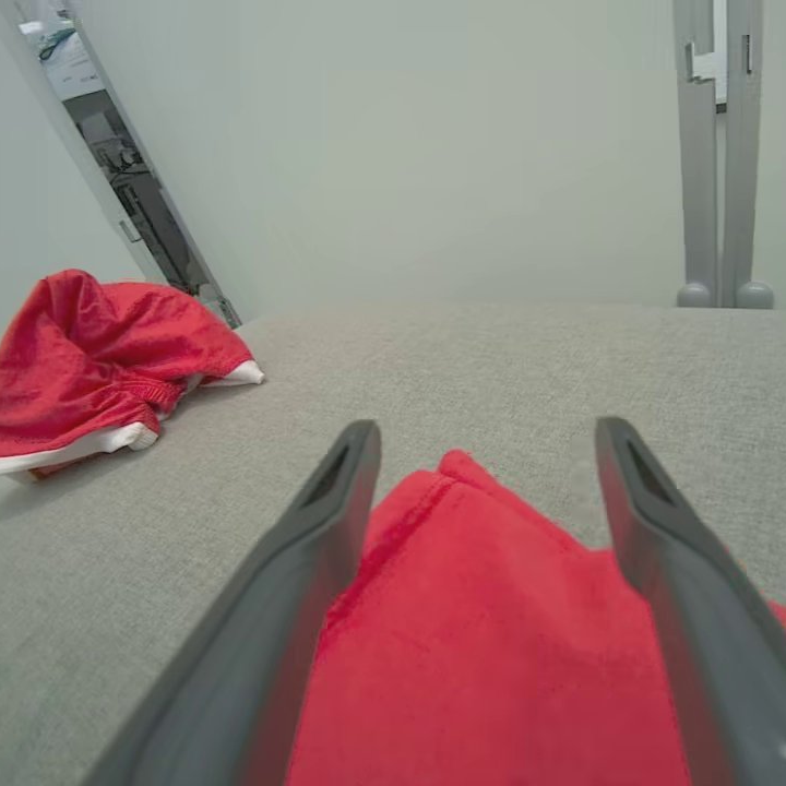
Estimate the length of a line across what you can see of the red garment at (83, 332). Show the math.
Physical size ≈ 13.9 cm
Endpoints: (71, 269), (107, 450)
Apparent size = √((107 - 71)² + (450 - 269)²) = 185 px
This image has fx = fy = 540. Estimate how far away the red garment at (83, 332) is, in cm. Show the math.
Depth = focal length · physical size / apparent size = 540 · 13.9 / 185 = 40.6 cm
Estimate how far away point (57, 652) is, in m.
0.269
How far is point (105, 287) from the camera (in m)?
0.428
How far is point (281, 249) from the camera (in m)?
1.013
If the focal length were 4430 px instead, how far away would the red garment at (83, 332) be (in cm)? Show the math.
Depth = focal length · physical size / apparent size = 4430 · 13.9 / 185 = 332.8 cm
